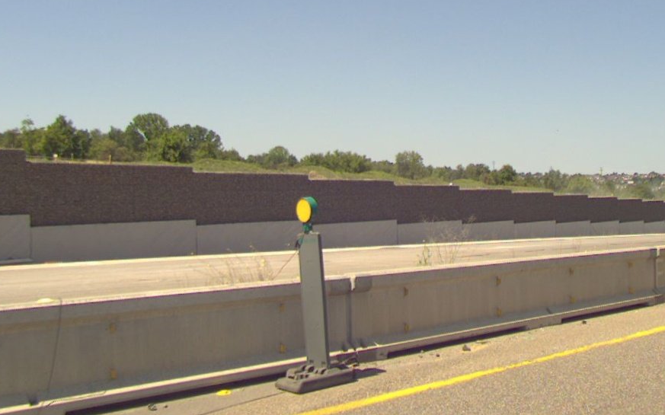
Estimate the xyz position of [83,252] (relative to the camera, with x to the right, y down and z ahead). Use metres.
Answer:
(-12.51, 2.16, 38.61)

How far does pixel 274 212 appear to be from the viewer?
4923cm

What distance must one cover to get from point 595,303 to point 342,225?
44551 millimetres

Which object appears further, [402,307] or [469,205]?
[469,205]

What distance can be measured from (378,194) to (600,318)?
48362mm

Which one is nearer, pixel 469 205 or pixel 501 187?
pixel 469 205

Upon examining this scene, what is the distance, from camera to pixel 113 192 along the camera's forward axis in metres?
40.2

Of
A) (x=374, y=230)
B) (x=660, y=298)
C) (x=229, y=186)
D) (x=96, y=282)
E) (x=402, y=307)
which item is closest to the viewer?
(x=402, y=307)

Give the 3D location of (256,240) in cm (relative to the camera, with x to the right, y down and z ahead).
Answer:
(-474, 197, 4764)

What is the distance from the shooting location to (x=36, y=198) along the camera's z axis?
3700 cm

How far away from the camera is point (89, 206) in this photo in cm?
3915

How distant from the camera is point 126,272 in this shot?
2922 cm

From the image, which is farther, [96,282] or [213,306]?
[96,282]

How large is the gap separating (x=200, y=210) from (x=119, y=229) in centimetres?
579

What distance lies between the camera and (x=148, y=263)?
3432 centimetres

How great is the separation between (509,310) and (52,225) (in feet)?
108

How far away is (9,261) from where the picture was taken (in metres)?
35.5

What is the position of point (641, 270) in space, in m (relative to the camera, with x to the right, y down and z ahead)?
(4.39, 0.86, 10.60)

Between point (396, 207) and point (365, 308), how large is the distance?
52.6m

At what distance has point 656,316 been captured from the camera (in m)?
9.54

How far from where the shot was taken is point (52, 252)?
37.4m

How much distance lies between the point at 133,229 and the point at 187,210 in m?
3.88

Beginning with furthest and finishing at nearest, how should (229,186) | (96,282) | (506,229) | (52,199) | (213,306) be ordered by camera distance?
(506,229)
(229,186)
(52,199)
(96,282)
(213,306)
